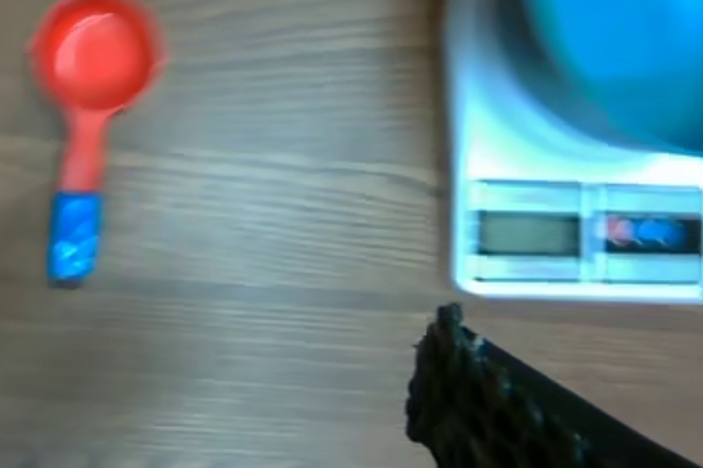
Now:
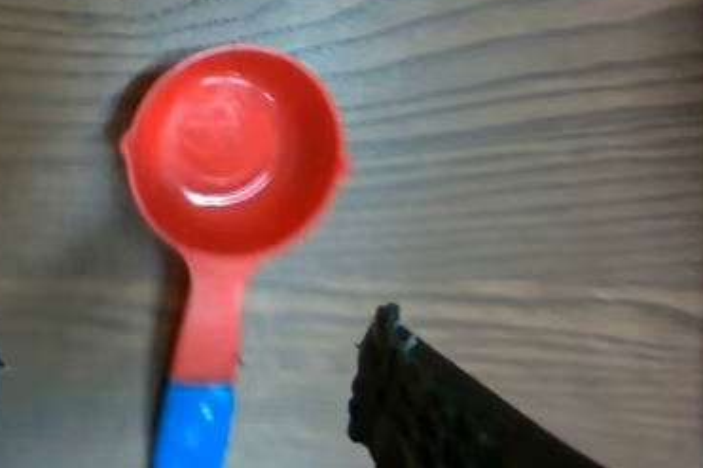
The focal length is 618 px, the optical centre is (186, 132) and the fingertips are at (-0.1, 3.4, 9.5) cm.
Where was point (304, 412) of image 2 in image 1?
[156, 231]
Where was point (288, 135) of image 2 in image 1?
[135, 47]
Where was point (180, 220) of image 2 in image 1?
[67, 91]
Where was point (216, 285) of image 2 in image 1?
[88, 127]
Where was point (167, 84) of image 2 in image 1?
[60, 14]
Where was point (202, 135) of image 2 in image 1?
[84, 47]
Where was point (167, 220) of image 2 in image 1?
[58, 89]
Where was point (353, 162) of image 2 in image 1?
[172, 59]
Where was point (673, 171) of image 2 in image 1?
[401, 89]
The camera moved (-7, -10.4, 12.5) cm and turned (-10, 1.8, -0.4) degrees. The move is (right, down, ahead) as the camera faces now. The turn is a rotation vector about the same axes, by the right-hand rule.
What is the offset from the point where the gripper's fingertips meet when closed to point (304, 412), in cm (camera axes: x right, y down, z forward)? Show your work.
Match in image 1: (156, 231)
Lens distortion: small
Corrected for the turn = (156, 231) rotated by (10, -1.8, 0.4) degrees = (137, 122)
Shift in y = 122 − 412 = -290 px
Pixels from centre = 122 − 132 = -10 px
Depth = (focal length × move down − pixels from centre × move ahead) / shift = (618 × (-10.4) − (-10) × 12.5) / (-290) = (-6427.2 − (-125)) / (-290) = -6302.2 / (-290) = 21.7 cm
Right of the camera = (x − centre x) × depth / focal length = (304 − 186) × 21.7 / 618 = 4.1 cm
Down from the camera = (y − centre y) × depth / focal length = (412 − 132) × 21.7 / 618 = 9.8 cm
From the fingertips = (right, down, depth) − fingertips = (4.1, 9.8, 21.7) − (-0.1, 3.4, 9.5) = (4.2, 6.4, 12.2) cm
Would closing now pinch that exact spot? no
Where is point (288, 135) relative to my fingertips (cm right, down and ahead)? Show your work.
Match in image 1: (135, 47)
Lens distortion: small
Corrected for the turn = (135, 47) rotated by (10, -1.8, 0.4) degrees = (114, -68)
Shift in y = -68 − 135 = -203 px
Pixels from centre = -68 − 132 = -200 px
Depth = (focal length × move down − pixels from centre × move ahead) / shift = (618 × (-10.4) − (-200) × 12.5) / (-203) = (-6427.2 − (-2500)) / (-203) = -3927.2 / (-203) = 19.3 cm
Right of the camera = (x − centre x) × depth / focal length = (288 − 186) × 19.3 / 618 = 3.2 cm
Down from the camera = (y − centre y) × depth / focal length = (135 − 132) × 19.3 / 618 = 0.1 cm
From the fingertips = (right, down, depth) − fingertips = (3.2, 0.1, 19.3) − (-0.1, 3.4, 9.5) = (3.3, -3.3, 9.8) cm
Would closing now pinch that exact spot? no
